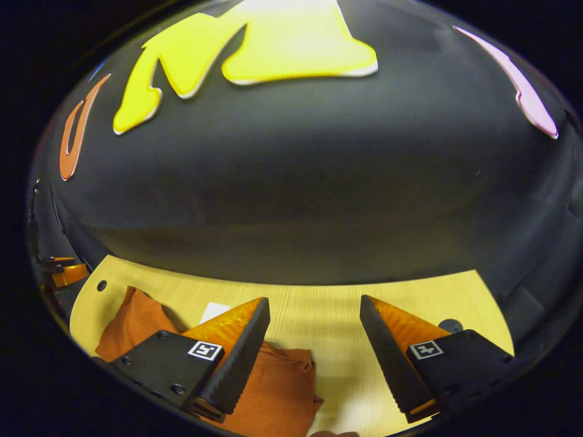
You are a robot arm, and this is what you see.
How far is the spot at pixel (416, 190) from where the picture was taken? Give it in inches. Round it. 8 inches
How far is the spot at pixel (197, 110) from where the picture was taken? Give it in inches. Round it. 8 inches
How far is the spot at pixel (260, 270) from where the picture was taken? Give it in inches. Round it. 13 inches
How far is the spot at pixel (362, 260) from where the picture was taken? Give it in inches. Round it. 12 inches
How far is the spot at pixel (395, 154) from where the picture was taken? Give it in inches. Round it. 8 inches
